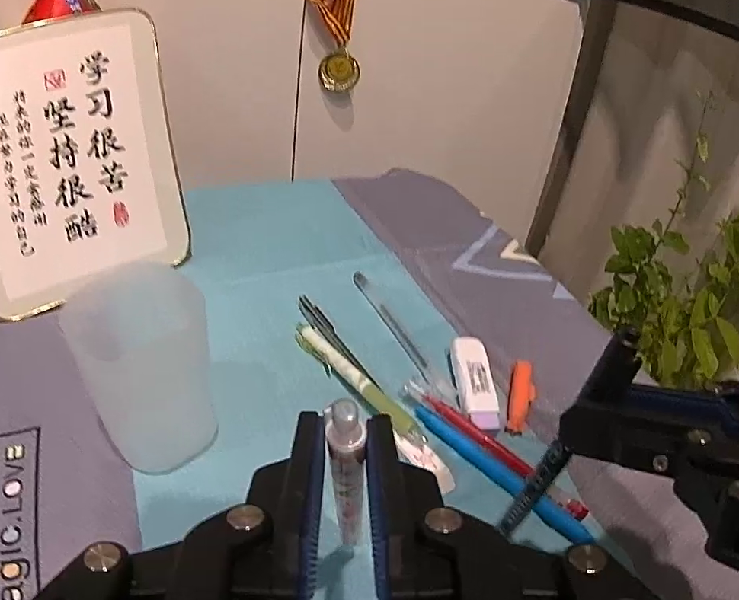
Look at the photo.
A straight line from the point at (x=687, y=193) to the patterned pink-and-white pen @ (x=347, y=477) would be 818mm long.
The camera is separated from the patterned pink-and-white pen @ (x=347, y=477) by 119mm.
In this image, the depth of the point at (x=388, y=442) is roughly 106mm.
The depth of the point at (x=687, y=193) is 665mm.
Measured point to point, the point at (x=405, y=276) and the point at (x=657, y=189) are 623mm apart.
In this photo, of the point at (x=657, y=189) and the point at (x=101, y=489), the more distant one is the point at (x=657, y=189).
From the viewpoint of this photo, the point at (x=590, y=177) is 919mm away.
